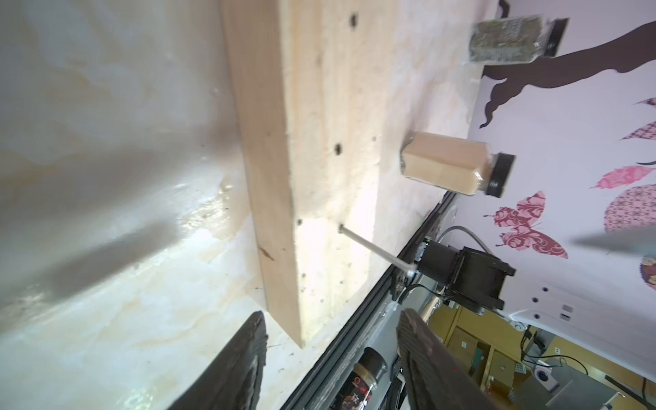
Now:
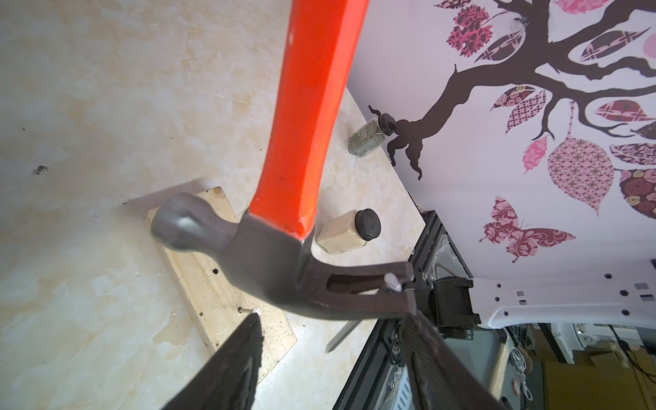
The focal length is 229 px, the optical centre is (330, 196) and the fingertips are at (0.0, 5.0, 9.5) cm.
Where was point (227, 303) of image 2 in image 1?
[333, 214]
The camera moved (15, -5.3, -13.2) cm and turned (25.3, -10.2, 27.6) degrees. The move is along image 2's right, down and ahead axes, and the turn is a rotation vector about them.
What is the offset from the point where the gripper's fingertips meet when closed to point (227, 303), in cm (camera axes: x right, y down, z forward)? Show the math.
Same point in image 1: (333, 214)
Lens distortion: small
Corrected for the turn = (333, 214) rotated by (-25.3, 10.2, -27.6) degrees = (413, 309)
Shift in x = 413 − 227 = 186 px
Pixels from centre = 413 − 330 = 83 px
Depth = (focal length × move right − pixels from centre × move ahead) / shift = (229 × 15 − 83 × (-13.2)) / 186 = (3435 − (-1095.6)) / 186 = 4530.6 / 186 = 24.4 cm
Right of the camera ≈ -11.0 cm
Down from the camera ≈ 10.7 cm
From the fingertips = (right, down, depth) − fingertips = (-11.0, 10.7, 24.4) − (0.0, 5.0, 9.5) = (-11.0, 5.7, 14.9) cm
Between the fingers? no
